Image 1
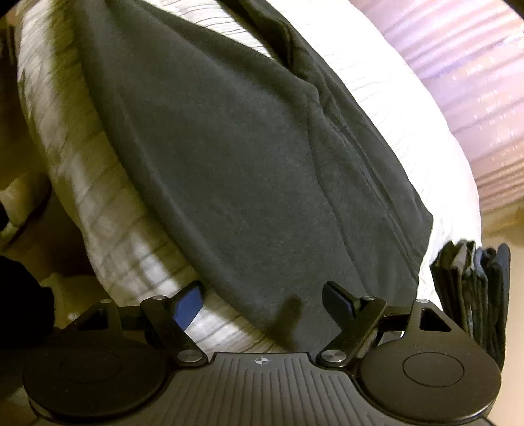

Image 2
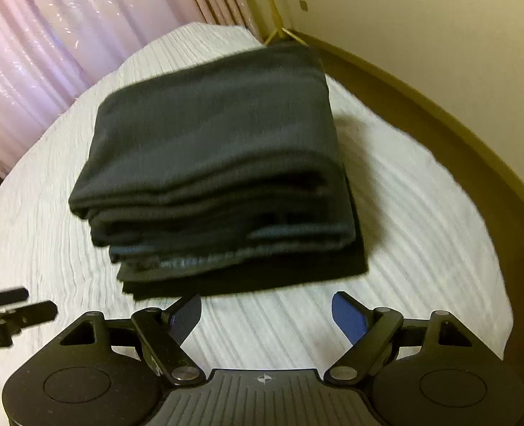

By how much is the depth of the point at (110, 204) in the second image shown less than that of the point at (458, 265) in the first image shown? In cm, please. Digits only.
7.0
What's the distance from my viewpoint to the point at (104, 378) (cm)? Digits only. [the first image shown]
4.1
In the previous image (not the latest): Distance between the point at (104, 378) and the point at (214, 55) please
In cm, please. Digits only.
24.6
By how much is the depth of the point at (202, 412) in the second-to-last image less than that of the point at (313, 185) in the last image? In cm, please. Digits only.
17.3
